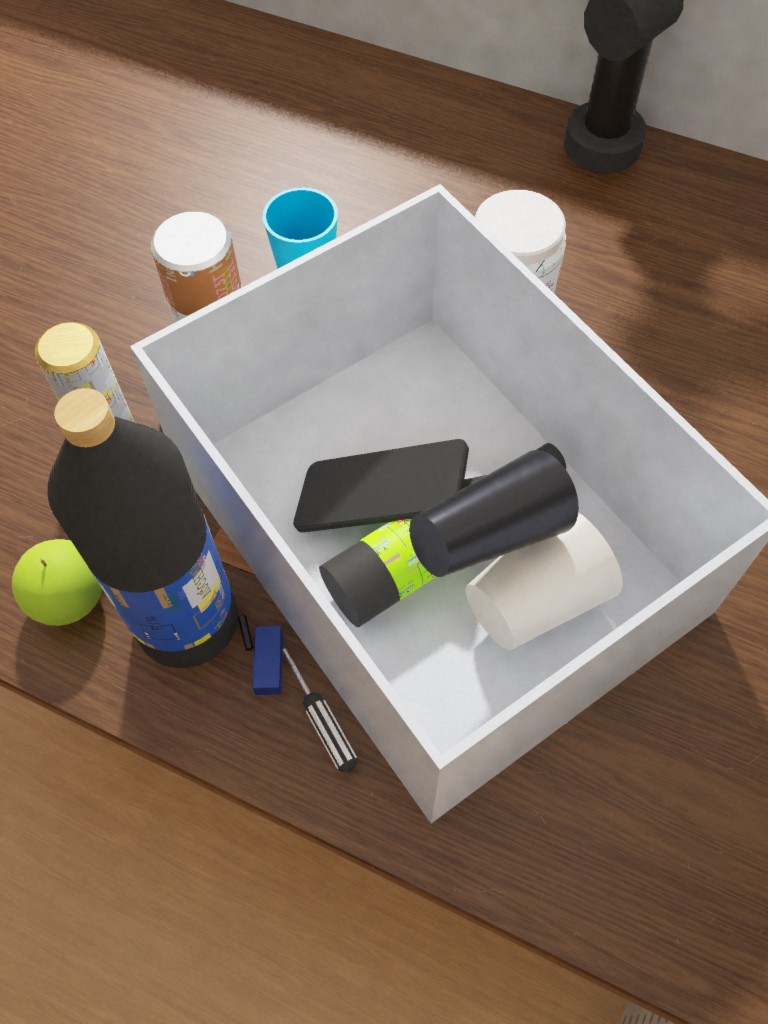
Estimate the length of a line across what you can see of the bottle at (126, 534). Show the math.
Physical span ≈ 8.5 cm
Opposite edges: (85, 561), (194, 490)
Apparent span = √((194 - 85)² + (561 - 490)²) = 130 px
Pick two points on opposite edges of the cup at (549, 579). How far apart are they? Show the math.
Physical span ≈ 12.1 cm
Opposite edges: (477, 619), (609, 548)
Apparent span = √((609 - 477)² + (619 - 548)²) = 150 px
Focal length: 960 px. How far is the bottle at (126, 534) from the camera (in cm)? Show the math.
Depth = focal length × physical span / apparent span = 960 × 8.5 / 130 = 62.8 cm
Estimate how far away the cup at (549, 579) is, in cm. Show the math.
Depth = focal length × physical span / apparent span = 960 × 12.1 / 150 = 77.4 cm
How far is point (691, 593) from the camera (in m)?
0.664
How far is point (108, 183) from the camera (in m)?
1.069
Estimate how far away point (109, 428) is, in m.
0.552
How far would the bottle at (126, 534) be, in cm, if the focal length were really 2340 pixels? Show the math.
Depth = focal length × physical span / apparent span = 2340 × 8.5 / 130 = 153.0 cm
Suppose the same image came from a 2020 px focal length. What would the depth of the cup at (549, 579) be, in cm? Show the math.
Depth = focal length × physical span / apparent span = 2020 × 12.1 / 150 = 162.9 cm
